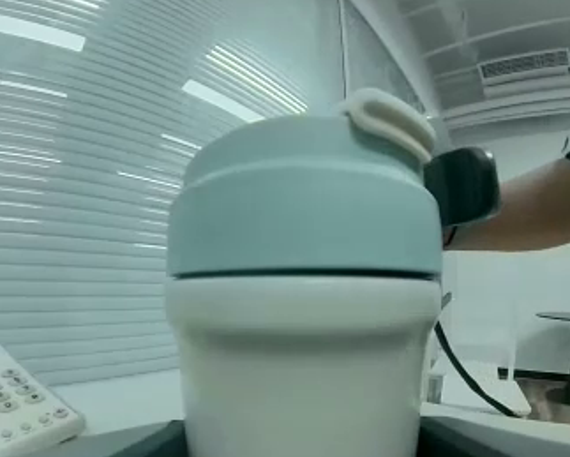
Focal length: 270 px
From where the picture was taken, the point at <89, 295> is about 358 mm away.
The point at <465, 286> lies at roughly 2323 mm from the camera.
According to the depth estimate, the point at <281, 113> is 731 mm from the camera.
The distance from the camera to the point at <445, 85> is 2727 mm.
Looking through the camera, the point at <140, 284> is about 419 mm away.
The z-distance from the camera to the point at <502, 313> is 2040 mm.
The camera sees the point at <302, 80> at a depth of 831 mm.
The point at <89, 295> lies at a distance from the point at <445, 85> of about 3635 mm.
